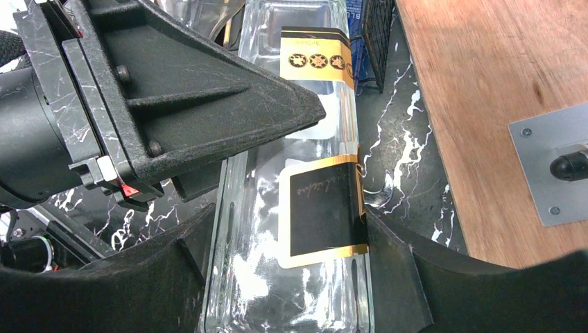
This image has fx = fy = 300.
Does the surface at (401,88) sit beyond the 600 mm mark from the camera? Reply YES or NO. NO
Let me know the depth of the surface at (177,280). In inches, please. 3.3
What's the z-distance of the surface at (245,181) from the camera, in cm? 13.0
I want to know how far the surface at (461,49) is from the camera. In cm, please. 30.4
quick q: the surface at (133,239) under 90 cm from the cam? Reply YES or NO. YES
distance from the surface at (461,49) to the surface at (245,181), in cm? 28.8
